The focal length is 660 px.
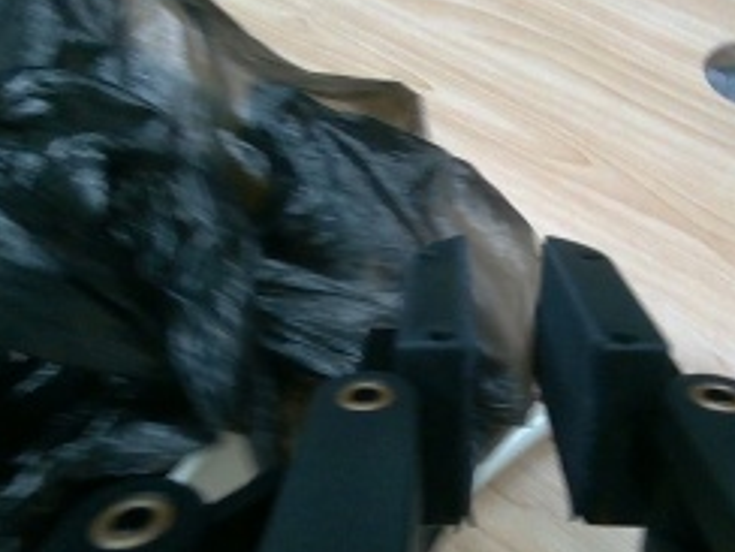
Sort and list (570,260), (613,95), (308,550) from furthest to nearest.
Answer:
(613,95)
(570,260)
(308,550)

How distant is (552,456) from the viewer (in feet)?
0.830

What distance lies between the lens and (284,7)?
0.414 m

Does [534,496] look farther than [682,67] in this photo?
No

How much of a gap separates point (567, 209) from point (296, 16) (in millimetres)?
214

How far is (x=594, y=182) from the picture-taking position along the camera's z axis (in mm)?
313

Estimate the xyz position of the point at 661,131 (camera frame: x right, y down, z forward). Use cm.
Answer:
(15.2, -7.5, 32.2)

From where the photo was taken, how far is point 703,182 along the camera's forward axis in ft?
0.994

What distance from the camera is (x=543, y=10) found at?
1.241ft

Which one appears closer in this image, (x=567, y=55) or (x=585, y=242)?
(x=585, y=242)

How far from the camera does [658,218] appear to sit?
0.975ft

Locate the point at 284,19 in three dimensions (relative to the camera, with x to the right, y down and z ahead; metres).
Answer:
(-0.050, -0.158, 0.407)

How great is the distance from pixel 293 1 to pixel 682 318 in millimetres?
300

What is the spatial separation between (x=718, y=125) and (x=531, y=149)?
98 millimetres

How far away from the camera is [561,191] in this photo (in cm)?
31.4

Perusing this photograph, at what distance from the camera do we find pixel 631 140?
1.058 ft

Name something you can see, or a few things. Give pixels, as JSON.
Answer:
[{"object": "bag", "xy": [28, 206]}]

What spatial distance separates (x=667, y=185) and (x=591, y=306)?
258 millimetres
